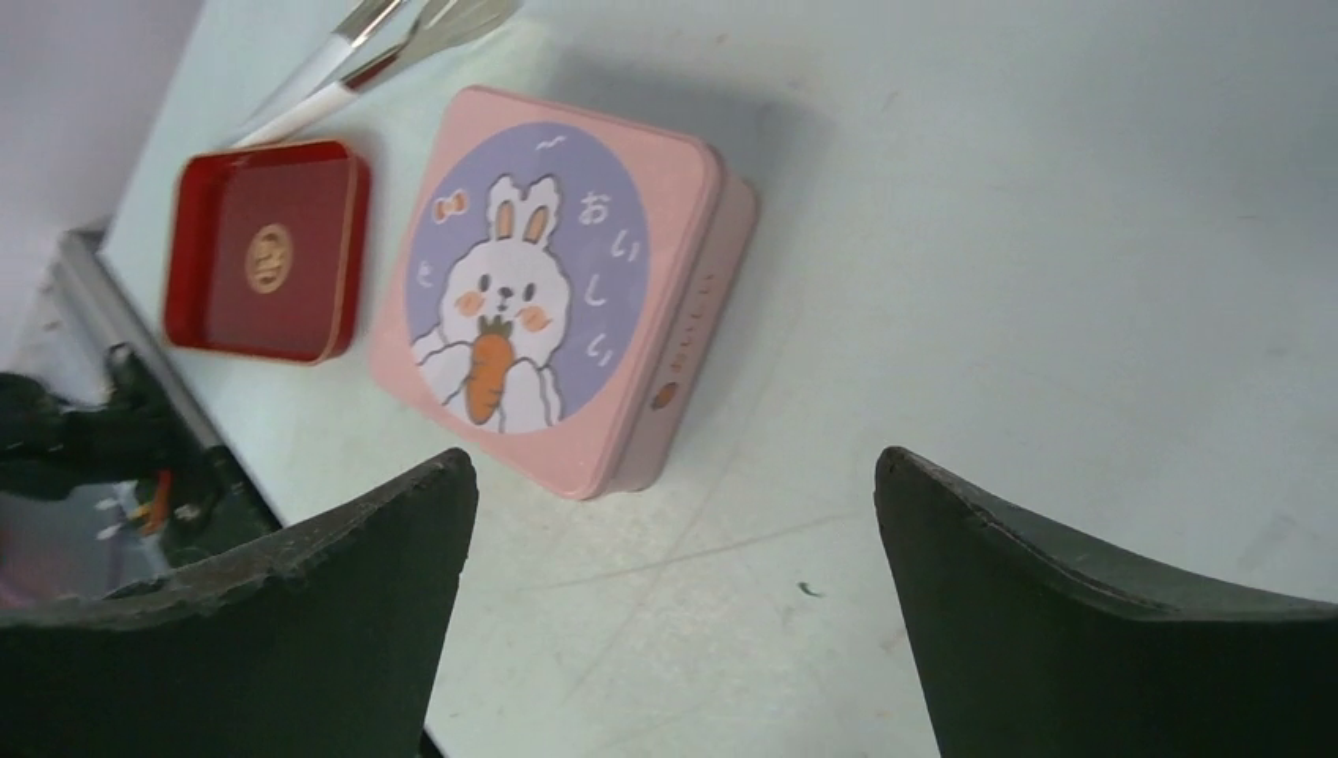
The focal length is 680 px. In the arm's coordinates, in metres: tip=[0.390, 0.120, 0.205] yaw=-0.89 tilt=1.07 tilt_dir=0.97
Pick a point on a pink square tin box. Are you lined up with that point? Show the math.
Pink square tin box: at (587, 213)
Where the gripper would land if lowered vertically: (866, 457)
Offset right in the picture ≈ -0.113 m
Offset up in the picture ≈ 0.116 m
Picture right, in the arm's axes = (cos(yaw), sin(yaw)) = (cos(-0.89), sin(-0.89)) = (0.629, -0.777)
Picture up, in the arm's axes = (-sin(yaw), cos(yaw)) = (0.777, 0.629)
Move = offset right × picture right + offset up × picture up = -0.113 × (0.629, -0.777) + 0.116 × (0.777, 0.629) = (0.019, 0.161) m
Target = tip + move = (0.390, 0.120) + (0.019, 0.161) = (0.409, 0.281) m
Distance to move = √(0.019² + 0.161²) = 0.162 m
Lined up (within 0.02 m)? 0.162 ≥ 0.02, so no
